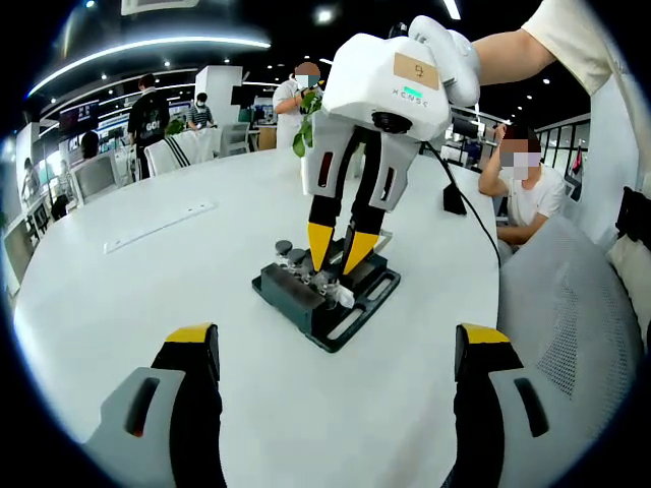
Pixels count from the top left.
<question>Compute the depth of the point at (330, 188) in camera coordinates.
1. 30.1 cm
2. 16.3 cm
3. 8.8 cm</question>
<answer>2</answer>
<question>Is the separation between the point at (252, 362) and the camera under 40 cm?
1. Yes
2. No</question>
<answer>1</answer>
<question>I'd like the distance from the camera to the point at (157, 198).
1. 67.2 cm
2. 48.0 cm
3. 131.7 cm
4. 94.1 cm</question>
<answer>2</answer>
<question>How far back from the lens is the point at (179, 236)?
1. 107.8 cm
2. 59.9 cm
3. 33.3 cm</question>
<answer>3</answer>
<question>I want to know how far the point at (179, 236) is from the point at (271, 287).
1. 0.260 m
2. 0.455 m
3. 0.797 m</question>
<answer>1</answer>
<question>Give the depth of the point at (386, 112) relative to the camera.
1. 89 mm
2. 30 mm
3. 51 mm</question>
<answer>1</answer>
